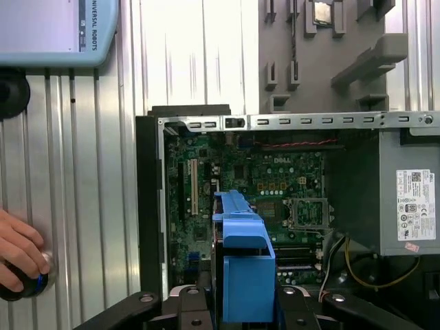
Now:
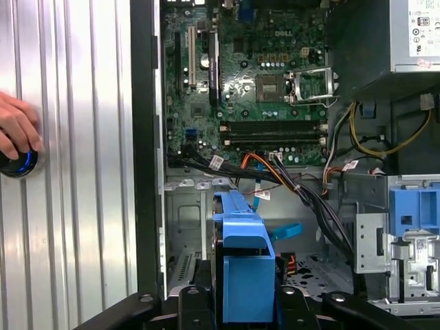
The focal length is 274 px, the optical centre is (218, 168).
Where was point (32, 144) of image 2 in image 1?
[41, 269]
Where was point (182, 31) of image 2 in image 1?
[185, 160]
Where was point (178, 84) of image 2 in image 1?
[181, 210]
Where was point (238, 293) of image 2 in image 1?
moved
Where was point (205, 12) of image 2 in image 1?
[206, 140]
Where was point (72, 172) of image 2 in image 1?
[80, 287]
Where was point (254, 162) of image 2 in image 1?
hidden
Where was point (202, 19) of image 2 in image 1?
[204, 147]
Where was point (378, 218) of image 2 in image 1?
out of view
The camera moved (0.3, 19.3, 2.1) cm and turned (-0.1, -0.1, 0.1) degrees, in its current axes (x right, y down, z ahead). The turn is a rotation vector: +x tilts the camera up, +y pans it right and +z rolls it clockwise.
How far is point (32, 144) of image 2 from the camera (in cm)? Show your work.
Match in image 1: (41, 269)
Lens distortion: small
Corrected for the turn = (41, 269) rotated by (0.1, 0.1, -0.1) degrees = (42, 269)
Disparity in y = 269 - 144 = 125 px
Pixels from centre = 269 - 168 = 101 px
Depth = (focal length * move down - pixels from centre * move ahead) / disparity = (274 * 19.3 - 101 * 2.1) / 125 = (5288.2 - 212.1) / 125 = 5076.1 / 125 = 40.6 cm
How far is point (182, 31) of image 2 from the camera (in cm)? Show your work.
Match in image 1: (185, 160)
Lens distortion: small
Corrected for the turn = (185, 160) rotated by (0.1, 0.1, -0.1) degrees = (185, 160)
Disparity in y = 160 - 31 = 129 px
Pixels from centre = 160 - 168 = -8 px
Depth = (focal length * move down - pixels from centre * move ahead) / disparity = (274 * 19.3 - (-8) * 2.1) / 129 = (5288.2 - (-16.8)) / 129 = 5305 / 129 = 41.1 cm
